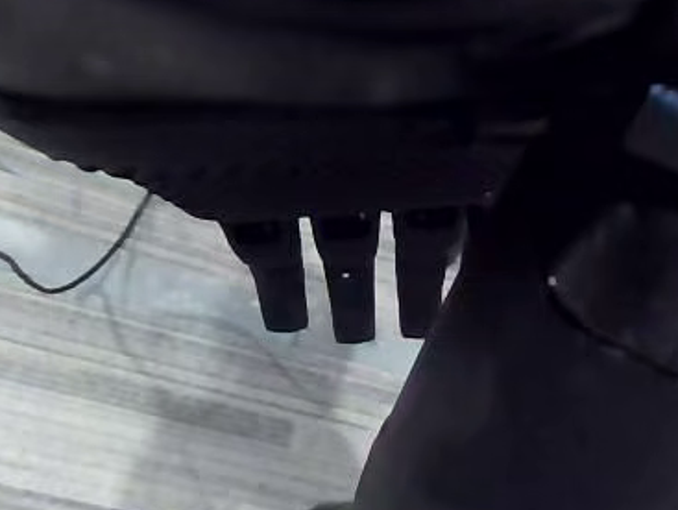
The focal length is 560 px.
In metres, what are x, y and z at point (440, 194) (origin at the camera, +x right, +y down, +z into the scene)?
(0.013, -0.008, 0.074)

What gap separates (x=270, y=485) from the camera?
1.977ft

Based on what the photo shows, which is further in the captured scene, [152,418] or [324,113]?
[152,418]

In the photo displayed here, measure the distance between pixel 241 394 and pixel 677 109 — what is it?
0.631 metres

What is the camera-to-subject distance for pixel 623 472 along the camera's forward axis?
5.3 centimetres

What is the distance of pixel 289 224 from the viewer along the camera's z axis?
117 mm

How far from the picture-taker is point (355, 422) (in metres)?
0.642

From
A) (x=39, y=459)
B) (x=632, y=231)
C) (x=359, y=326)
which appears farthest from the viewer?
(x=39, y=459)

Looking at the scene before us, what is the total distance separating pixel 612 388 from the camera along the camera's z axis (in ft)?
0.164

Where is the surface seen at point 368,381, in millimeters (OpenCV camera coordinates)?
(35, 154, 664)

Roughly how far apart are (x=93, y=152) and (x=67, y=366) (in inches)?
24.57

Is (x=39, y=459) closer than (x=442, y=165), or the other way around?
(x=442, y=165)

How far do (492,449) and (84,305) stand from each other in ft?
2.164

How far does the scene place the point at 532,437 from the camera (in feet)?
0.184

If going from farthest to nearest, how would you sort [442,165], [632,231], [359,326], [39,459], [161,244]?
[161,244] → [39,459] → [359,326] → [442,165] → [632,231]

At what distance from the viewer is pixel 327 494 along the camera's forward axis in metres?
0.606

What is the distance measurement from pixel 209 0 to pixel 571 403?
49 millimetres

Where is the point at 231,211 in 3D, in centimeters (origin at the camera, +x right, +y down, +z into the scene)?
(-1.6, -0.6, 8.9)

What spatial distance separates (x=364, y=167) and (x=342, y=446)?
0.603m

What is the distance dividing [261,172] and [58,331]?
2.083 feet

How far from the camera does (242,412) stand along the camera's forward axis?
628 millimetres

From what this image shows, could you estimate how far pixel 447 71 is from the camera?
0.052m

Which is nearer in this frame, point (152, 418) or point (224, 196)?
point (224, 196)
